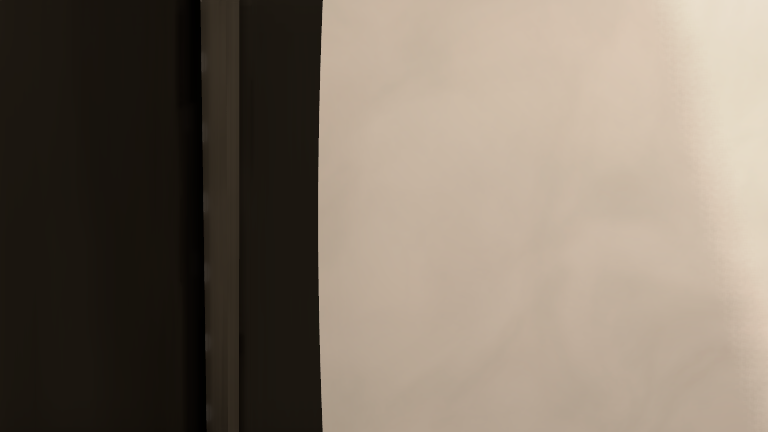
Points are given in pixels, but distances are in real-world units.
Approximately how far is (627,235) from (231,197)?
77.2cm

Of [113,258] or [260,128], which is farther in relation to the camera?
[113,258]

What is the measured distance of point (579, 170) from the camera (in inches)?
46.55

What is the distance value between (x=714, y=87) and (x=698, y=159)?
14.0 centimetres

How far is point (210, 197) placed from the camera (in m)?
1.261

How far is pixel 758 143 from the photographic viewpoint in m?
1.256

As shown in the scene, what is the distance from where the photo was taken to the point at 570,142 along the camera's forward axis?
1.163 metres

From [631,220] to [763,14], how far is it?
45.6cm

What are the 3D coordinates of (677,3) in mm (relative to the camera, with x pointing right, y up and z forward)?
(535, 388, 1136)

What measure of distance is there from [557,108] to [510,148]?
0.370ft

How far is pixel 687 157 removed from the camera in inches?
48.32

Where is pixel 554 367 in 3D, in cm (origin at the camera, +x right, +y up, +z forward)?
(35.3, -31.4, 129.1)

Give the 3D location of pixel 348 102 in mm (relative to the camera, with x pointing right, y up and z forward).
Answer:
(-60, 192, 1051)

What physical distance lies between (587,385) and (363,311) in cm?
52.9

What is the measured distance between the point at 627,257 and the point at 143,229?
3.430ft

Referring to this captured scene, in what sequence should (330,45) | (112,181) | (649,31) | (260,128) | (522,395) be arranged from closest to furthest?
(260,128) → (112,181) → (330,45) → (649,31) → (522,395)

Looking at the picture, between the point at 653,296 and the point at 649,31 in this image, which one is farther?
the point at 653,296

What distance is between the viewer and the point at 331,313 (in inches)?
45.17

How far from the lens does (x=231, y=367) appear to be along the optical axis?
113.2 centimetres

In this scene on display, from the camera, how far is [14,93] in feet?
0.635

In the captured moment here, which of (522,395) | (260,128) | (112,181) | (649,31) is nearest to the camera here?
(260,128)

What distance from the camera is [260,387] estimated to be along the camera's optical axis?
0.230 ft

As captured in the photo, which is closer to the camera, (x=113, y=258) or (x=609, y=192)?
(x=113, y=258)
